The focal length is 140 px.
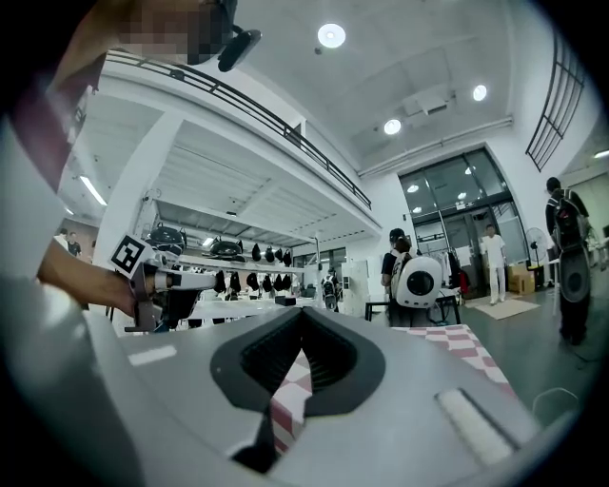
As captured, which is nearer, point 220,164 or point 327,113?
point 220,164

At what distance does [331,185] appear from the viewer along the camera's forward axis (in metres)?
2.552

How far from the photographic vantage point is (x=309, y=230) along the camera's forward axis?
15.778 feet

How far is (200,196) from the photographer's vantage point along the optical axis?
8.601 feet

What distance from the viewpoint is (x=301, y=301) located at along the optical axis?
1.711 metres

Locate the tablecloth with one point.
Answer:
[284,400]

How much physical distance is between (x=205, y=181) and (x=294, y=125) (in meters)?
3.031

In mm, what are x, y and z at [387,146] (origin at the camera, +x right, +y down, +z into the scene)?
(3233, -3626, 4623)

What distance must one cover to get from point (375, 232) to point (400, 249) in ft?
10.982

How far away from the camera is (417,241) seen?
12.627 feet

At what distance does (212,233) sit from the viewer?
5.418ft

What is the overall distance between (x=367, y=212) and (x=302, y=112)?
10.659 ft

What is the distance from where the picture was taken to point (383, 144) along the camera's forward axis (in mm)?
4590

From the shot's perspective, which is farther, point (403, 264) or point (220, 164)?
point (220, 164)

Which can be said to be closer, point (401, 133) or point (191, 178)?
point (191, 178)

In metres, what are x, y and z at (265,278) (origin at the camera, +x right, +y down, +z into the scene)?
(-0.597, 0.578, 2.071)

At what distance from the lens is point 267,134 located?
1582 mm

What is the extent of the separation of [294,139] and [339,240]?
160.87 inches
